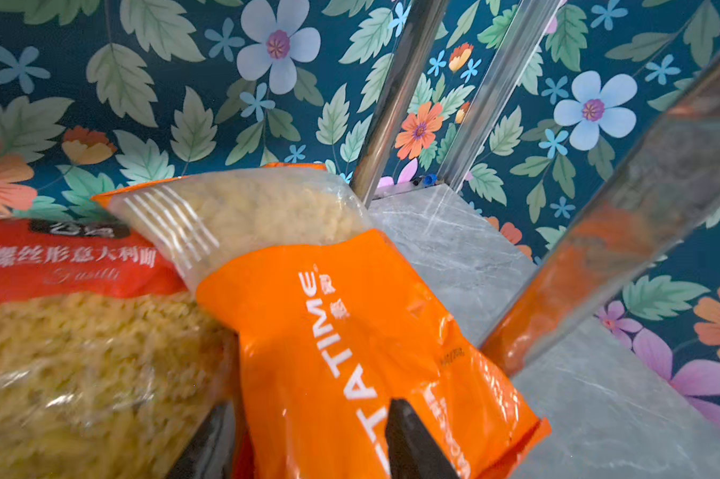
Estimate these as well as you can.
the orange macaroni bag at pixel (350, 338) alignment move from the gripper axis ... right: 0.8 in / down: 2.1 in
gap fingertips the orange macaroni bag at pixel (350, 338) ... 4.0 in
